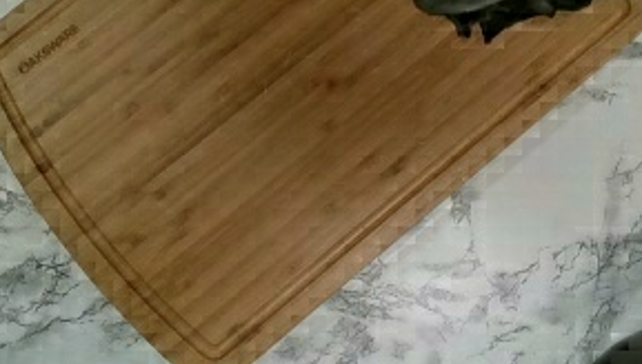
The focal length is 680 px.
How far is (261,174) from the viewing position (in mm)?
462

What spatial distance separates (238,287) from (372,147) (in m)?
0.128

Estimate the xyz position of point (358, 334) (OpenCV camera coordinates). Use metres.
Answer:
(0.025, 0.100, 0.458)

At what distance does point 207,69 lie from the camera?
0.473 meters

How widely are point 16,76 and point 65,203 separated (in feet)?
0.317

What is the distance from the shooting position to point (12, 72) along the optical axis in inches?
19.29

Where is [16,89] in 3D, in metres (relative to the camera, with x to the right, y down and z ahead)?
(-0.210, -0.064, 0.488)

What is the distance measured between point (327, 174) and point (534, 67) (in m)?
0.158

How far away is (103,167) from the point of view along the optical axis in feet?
1.558

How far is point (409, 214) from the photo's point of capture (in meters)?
0.457

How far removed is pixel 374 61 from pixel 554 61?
123 millimetres

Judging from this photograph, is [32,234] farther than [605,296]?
Yes

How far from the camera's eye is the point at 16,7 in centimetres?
49.6

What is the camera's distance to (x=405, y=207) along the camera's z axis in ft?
1.500

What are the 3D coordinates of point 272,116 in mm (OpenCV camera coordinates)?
(-33, -44, 465)

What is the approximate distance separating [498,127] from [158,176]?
0.232 meters

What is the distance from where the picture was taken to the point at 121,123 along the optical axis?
0.476 metres

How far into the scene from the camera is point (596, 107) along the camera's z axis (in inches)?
18.13

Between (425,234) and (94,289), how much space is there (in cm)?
22.5
